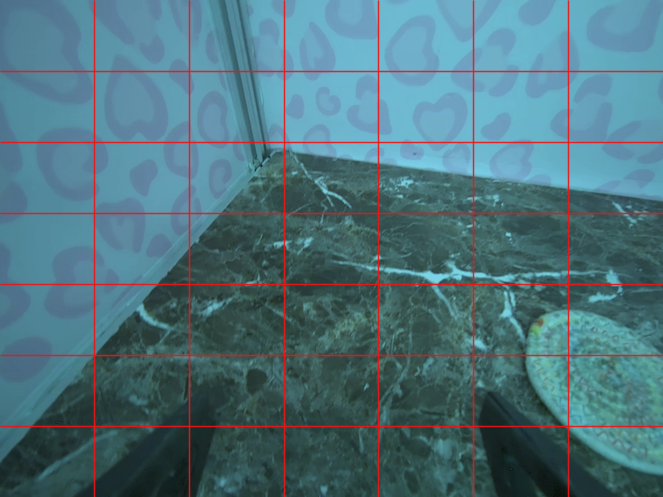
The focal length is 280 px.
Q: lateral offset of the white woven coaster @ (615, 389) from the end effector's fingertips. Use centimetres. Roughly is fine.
19cm to the right
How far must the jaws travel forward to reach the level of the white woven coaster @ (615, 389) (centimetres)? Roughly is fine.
Approx. 7cm
